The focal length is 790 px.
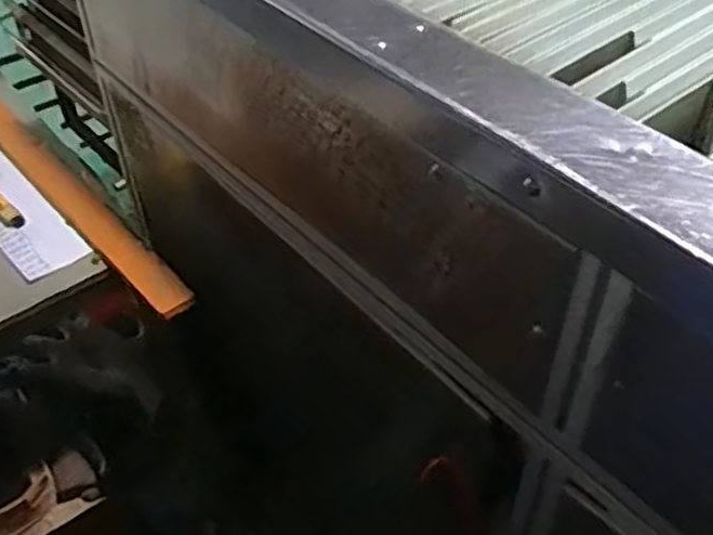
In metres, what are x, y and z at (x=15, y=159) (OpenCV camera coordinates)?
(-0.360, -0.114, 0.847)

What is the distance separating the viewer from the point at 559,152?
37.2cm

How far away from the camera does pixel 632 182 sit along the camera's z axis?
0.354 metres

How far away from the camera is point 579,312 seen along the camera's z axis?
1.313 feet

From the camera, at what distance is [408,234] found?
493mm

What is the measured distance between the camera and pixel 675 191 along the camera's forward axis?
1.143ft

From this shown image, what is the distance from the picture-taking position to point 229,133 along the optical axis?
0.656m

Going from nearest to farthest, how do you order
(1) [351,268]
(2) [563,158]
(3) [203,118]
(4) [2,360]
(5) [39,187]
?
(2) [563,158] → (1) [351,268] → (3) [203,118] → (5) [39,187] → (4) [2,360]

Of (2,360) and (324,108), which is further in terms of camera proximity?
(2,360)

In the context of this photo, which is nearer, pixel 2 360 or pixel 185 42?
pixel 185 42

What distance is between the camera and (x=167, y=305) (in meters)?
0.671

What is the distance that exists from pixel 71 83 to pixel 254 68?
36.88 inches

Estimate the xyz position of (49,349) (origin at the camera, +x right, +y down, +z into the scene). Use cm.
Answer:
(-36.3, 9.7, 94.5)

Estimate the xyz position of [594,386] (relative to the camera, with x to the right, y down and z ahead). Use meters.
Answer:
(0.128, 0.064, 0.419)

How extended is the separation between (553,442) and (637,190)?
175 millimetres

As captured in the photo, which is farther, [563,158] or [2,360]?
[2,360]

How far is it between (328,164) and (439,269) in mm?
115

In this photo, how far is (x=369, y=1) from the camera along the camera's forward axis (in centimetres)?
50.0

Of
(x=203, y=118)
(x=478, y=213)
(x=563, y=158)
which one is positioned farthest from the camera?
(x=203, y=118)

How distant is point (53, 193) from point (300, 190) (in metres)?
0.340

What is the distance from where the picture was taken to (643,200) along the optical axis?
0.346 meters

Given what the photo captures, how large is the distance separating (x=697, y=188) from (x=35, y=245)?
1.956 feet

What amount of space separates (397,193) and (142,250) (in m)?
0.330
